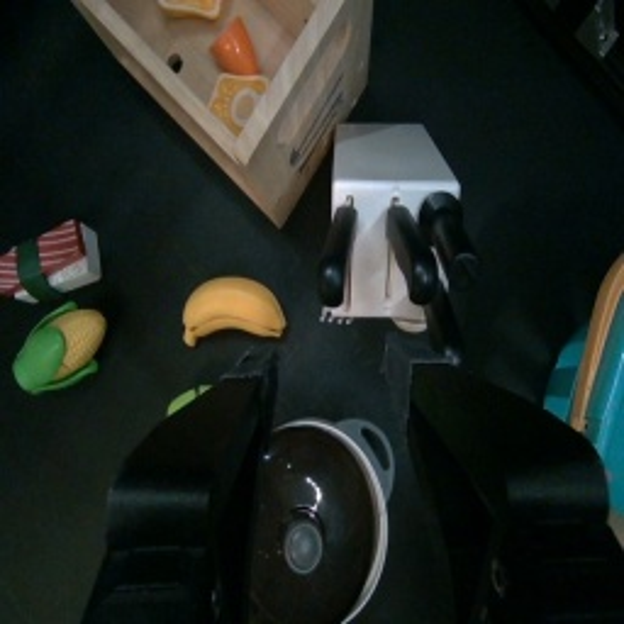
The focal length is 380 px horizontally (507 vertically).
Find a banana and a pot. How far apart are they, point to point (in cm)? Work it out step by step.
Banana: pixel (232, 310), depth ≈ 31.4 cm
Pot: pixel (318, 525), depth ≈ 25.2 cm
Difference across the image ≈ 12.6 cm
Depth difference = 31.4 - 25.2 = 6.2 cm
Distance = √(difference across the image² + depth difference²) = √(12.6² + 6.2²) = 14.0 cm
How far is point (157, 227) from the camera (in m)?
0.354
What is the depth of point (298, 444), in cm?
27.3
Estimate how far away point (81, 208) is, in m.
0.364
